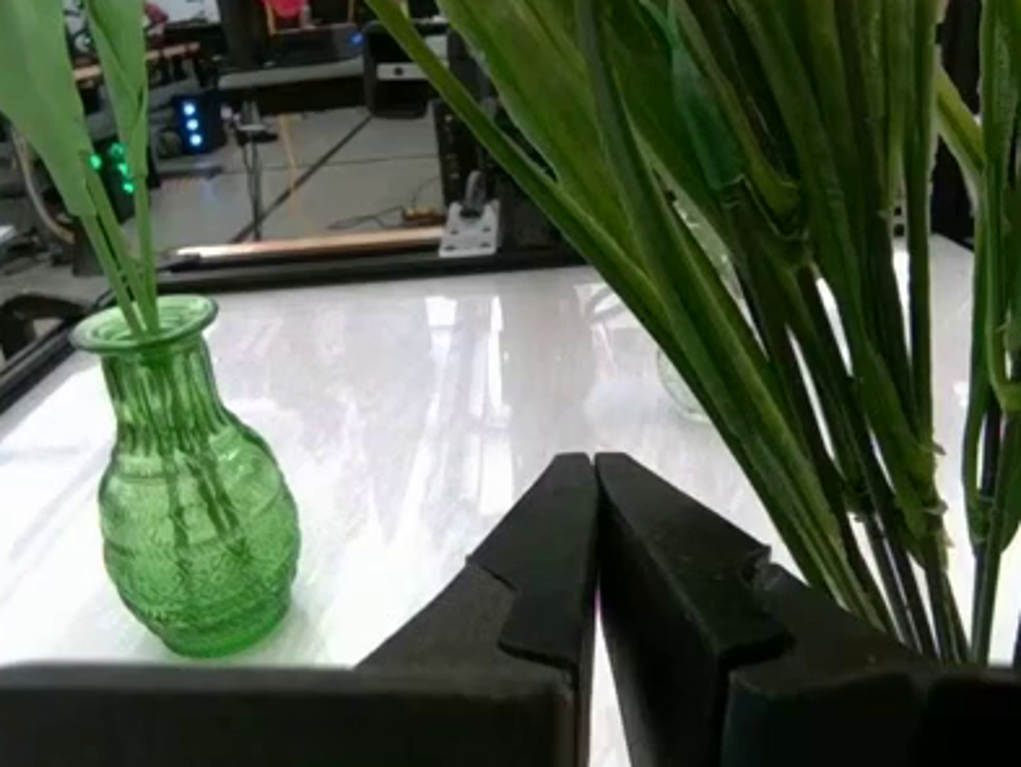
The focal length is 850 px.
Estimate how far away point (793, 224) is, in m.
0.092
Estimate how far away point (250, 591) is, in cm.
31.9
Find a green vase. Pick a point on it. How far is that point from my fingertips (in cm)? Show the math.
Where the fingertips would meet: at (596, 506), depth ~ 11.0 cm
Green vase: at (196, 497), depth ~ 29.9 cm
Forward = object depth - fingertip depth = 29.9 - 11.0 = 18.9 cm
Right of the fingertips ~ -12.5 cm
Down from the fingertips ~ 3.0 cm
Distance = sqrt(forward**2 + right**2 + down**2) = sqrt(18.9**2 + (-12.5)**2 + 3.0**2) = 22.9 cm
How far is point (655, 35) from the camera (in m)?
0.089
